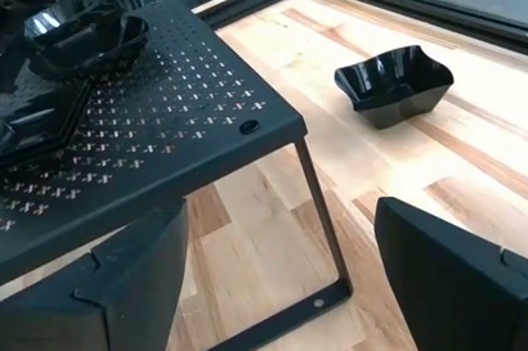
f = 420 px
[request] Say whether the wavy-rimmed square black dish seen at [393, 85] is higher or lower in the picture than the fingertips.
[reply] Higher
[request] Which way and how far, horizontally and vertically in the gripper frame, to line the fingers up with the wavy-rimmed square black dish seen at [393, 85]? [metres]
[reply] Right: 0.127 m / down: 0.033 m
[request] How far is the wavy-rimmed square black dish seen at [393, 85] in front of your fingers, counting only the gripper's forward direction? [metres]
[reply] About 0.293 m
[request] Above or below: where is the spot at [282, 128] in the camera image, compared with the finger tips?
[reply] Above
